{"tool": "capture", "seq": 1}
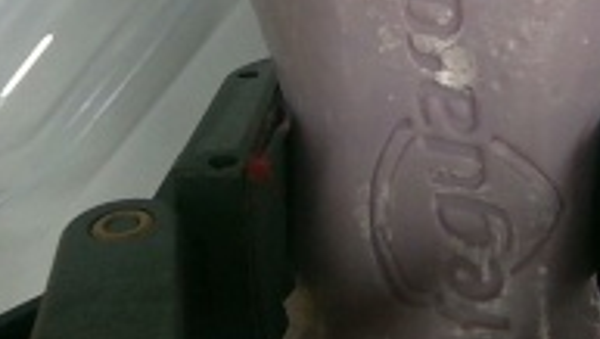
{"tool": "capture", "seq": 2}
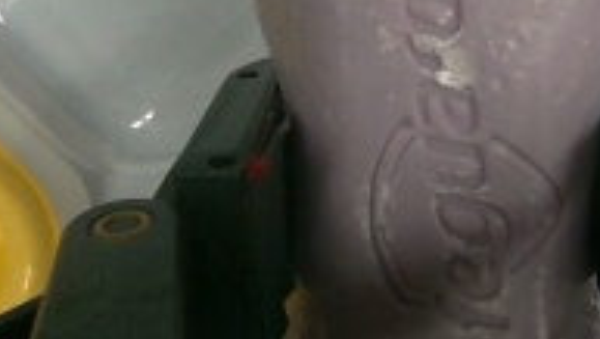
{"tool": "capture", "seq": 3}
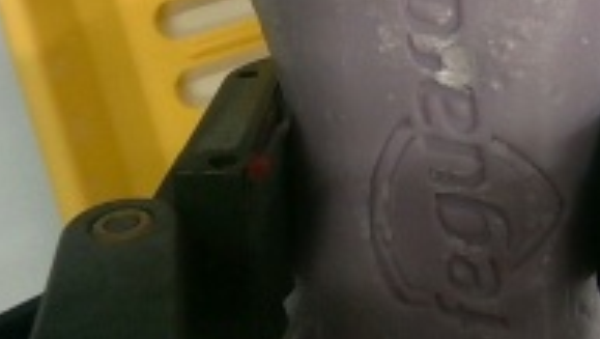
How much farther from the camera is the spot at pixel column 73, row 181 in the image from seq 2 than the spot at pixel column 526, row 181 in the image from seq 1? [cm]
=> 8.4 centimeters
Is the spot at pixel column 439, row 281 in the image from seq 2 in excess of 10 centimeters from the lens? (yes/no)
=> no
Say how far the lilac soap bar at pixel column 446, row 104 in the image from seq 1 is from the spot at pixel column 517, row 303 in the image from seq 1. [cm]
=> around 2.4 centimeters
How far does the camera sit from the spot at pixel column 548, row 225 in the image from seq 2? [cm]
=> around 7.3 centimeters
